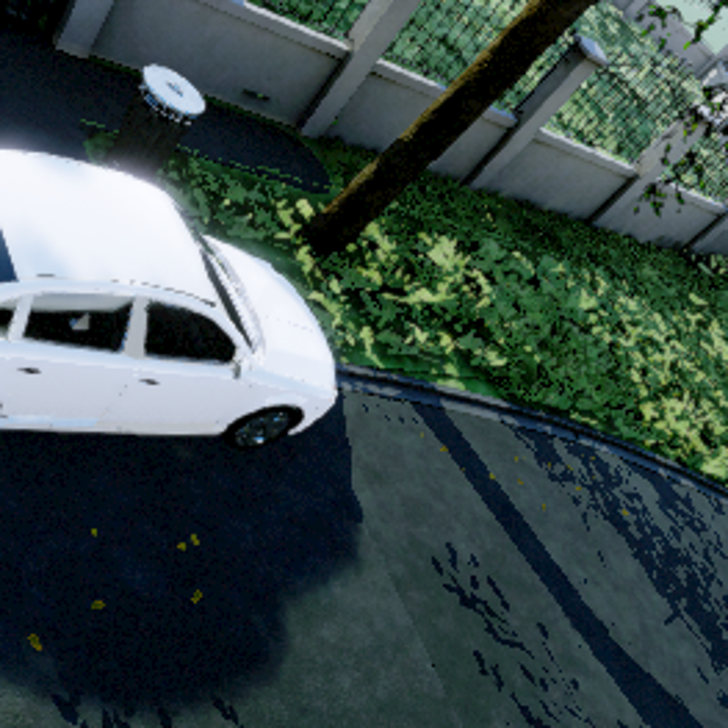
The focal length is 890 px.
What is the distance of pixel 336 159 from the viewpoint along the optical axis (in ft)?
41.4

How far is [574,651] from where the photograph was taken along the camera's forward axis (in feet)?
28.5

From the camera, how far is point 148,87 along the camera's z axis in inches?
325

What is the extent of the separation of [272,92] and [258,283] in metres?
5.05

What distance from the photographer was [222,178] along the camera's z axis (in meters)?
10.2

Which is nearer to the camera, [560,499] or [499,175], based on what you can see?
[560,499]

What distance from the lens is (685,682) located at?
959 cm

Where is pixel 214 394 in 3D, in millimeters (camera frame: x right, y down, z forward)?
(-1153, 251, 6633)

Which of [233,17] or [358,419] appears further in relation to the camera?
[233,17]

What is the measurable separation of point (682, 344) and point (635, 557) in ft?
22.4

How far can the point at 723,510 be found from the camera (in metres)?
13.3

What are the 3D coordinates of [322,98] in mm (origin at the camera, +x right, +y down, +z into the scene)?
(-641, -3393, 12170)

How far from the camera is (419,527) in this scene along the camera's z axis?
8.42 m

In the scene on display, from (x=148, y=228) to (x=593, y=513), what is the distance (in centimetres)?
677

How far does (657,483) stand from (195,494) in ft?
25.2

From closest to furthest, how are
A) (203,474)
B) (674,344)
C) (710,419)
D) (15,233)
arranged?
(15,233) < (203,474) < (710,419) < (674,344)

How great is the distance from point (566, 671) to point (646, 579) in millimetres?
2518

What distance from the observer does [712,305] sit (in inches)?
763

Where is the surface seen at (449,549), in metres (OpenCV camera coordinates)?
(0.77, 1.80, 8.49)

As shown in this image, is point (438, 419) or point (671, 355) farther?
point (671, 355)

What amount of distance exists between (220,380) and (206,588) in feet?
5.05

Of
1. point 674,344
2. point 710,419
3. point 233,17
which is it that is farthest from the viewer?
point 674,344

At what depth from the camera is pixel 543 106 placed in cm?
1441
